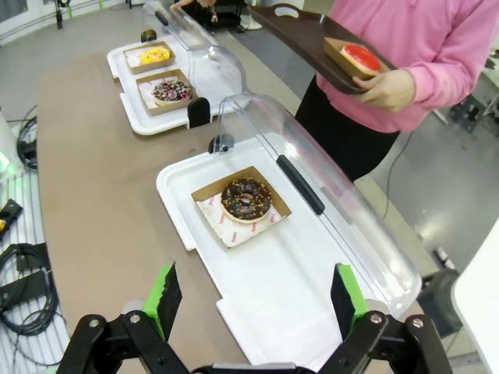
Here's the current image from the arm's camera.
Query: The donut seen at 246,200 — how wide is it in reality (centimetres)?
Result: 9.1 cm
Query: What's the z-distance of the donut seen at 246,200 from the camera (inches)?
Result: I'd estimate 20.6 in.
